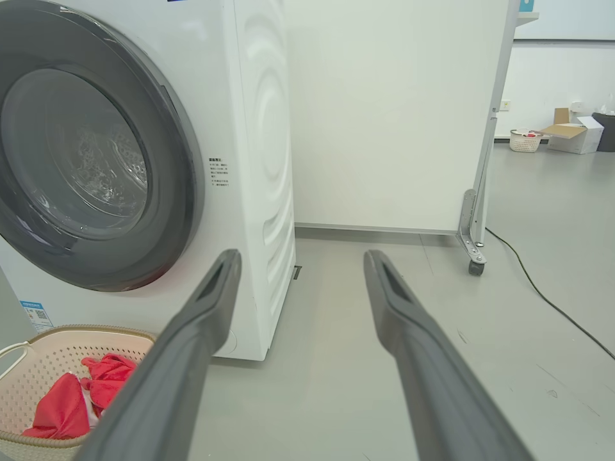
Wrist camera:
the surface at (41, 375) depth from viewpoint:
57.4 centimetres.
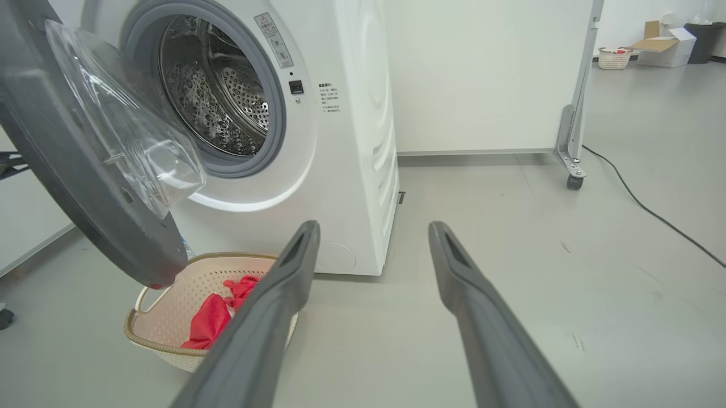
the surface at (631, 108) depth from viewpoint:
140.6 centimetres.
